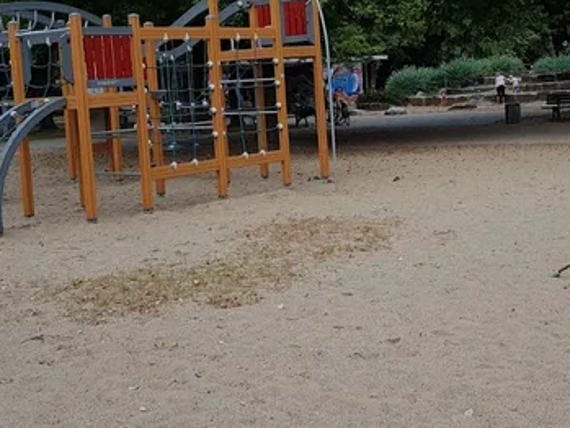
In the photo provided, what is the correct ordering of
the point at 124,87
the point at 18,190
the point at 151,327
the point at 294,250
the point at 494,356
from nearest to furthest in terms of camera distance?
the point at 494,356 < the point at 151,327 < the point at 294,250 < the point at 124,87 < the point at 18,190

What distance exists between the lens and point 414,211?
9977mm

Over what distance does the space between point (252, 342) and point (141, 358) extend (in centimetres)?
60

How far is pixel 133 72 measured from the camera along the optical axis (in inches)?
445

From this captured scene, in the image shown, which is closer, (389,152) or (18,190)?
(18,190)

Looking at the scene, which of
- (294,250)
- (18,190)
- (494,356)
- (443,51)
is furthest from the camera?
(443,51)

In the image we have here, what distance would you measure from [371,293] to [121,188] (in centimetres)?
751

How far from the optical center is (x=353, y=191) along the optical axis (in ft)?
39.1

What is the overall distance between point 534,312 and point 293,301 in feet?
5.15

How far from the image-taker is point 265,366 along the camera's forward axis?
5027mm

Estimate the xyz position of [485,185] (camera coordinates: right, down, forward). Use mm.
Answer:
(2464, -348, 11834)

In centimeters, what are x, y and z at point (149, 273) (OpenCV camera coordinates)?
(-101, 44, 755)

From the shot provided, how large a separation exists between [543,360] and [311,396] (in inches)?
46.6

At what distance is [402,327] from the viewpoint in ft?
18.3

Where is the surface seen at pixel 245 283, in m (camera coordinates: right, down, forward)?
(-0.27, 0.48, 7.00)

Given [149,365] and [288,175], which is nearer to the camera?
[149,365]

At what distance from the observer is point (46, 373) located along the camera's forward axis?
5.22 metres

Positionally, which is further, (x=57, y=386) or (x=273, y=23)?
(x=273, y=23)

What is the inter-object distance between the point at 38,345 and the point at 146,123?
5.46 m

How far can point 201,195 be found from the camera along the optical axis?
40.8ft

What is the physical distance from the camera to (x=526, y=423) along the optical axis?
401 cm

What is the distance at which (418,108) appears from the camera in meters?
38.4

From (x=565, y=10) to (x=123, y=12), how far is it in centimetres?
1263
